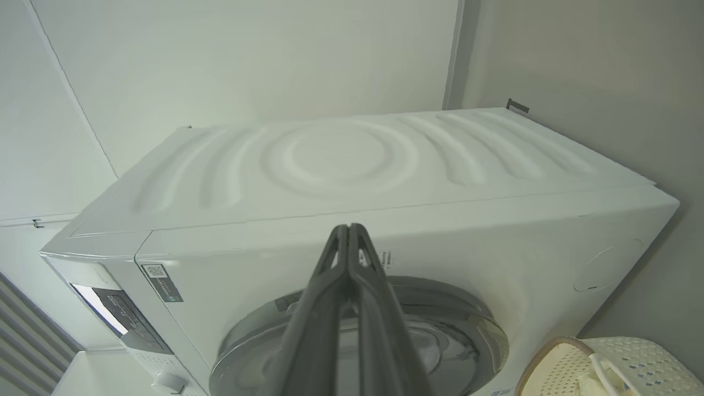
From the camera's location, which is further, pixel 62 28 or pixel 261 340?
pixel 62 28

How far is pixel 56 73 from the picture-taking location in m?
0.66

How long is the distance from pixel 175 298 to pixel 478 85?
0.93 metres

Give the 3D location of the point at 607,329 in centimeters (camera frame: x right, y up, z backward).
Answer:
(45.0, -23.1, -45.9)

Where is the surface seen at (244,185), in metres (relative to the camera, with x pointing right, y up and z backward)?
(-0.139, 0.015, -0.362)

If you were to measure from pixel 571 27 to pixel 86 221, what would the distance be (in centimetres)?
84.9

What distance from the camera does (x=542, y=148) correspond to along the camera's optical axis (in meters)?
0.48

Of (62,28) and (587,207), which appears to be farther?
(62,28)

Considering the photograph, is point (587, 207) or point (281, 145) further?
point (281, 145)

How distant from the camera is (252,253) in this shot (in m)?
0.28

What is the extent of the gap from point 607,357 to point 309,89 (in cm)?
84.0

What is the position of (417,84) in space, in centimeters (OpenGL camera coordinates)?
(20.6, 34.2, -82.9)

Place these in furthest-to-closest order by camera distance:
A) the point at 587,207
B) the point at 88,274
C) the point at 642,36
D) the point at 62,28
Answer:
the point at 62,28 → the point at 642,36 → the point at 587,207 → the point at 88,274

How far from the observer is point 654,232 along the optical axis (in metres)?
0.35

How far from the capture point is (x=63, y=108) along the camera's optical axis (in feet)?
2.32

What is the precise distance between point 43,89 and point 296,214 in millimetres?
875

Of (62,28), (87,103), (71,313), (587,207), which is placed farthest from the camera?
(71,313)

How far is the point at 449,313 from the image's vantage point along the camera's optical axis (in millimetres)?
316

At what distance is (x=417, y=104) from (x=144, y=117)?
0.81 m

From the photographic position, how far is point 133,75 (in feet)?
2.37

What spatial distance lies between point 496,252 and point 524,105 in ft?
1.64

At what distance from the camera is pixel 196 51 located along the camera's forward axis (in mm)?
715

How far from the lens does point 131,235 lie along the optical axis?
0.966 ft
